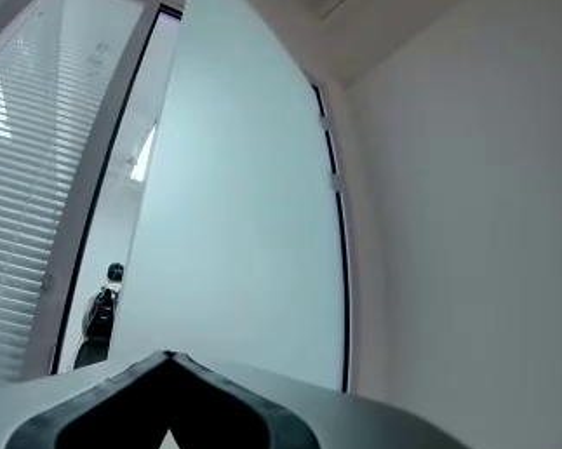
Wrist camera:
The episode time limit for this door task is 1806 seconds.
Give me the range from the camera to the spot at (307, 67). No need to be exact. About 56 inches.
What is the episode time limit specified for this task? 1806 seconds
Compute the depth of the spot at (105, 223) in camera coordinates. No need to be exact. About 19 inches.
What's the depth of the pane at (234, 176) in this frame? No need to be exact. About 17 inches.
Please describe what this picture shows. The picture shows a tall, pale frosted door standing slightly open beside a plain wall, with a window covered by horizontal blinds on the left and part of the gripper at the bottom.
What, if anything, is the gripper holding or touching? Nothing that can be seen.
